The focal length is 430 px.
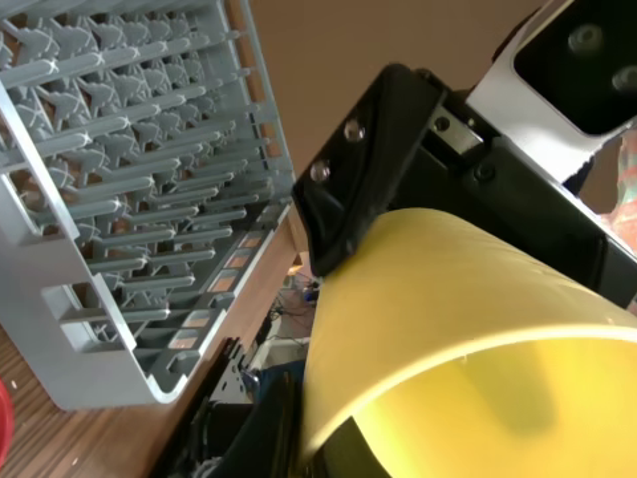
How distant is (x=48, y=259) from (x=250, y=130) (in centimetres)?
45.6

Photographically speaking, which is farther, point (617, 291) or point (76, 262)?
point (76, 262)

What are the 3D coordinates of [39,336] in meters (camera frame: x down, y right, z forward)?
(0.074, -0.213, 0.318)

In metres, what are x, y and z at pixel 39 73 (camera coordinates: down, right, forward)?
(-0.130, -0.220, 0.329)

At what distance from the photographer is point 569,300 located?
7.1cm

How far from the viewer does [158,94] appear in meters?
0.525

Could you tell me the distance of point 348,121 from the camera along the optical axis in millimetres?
152

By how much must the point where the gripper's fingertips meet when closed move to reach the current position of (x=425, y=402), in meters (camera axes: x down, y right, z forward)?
(0.016, 0.036, 0.036)

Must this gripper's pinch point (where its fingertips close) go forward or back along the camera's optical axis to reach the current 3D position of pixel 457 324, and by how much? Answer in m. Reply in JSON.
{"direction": "back", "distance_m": 0.027}

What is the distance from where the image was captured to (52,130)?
36.6 cm

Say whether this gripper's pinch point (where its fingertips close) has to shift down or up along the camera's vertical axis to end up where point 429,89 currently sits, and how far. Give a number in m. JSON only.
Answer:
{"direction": "up", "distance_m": 0.082}

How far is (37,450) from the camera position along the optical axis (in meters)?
0.338

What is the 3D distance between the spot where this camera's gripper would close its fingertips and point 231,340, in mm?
576

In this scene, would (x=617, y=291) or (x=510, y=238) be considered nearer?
(x=617, y=291)

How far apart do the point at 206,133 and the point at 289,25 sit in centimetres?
34.5

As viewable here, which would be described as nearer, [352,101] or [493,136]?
[493,136]

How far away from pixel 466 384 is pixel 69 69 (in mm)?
412

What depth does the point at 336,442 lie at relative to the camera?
63 mm

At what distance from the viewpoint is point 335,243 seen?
0.375 ft

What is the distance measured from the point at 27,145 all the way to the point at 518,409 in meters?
0.280

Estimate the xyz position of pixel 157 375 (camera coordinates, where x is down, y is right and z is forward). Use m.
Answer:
(0.112, -0.133, 0.349)

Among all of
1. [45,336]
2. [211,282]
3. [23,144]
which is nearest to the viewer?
[23,144]

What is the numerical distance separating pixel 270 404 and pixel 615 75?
0.469ft

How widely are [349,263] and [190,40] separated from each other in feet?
1.894

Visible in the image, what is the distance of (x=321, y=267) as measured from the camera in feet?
0.380

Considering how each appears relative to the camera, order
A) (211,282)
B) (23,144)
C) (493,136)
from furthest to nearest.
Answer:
(211,282) → (23,144) → (493,136)

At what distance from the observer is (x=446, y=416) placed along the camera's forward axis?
5.09 inches
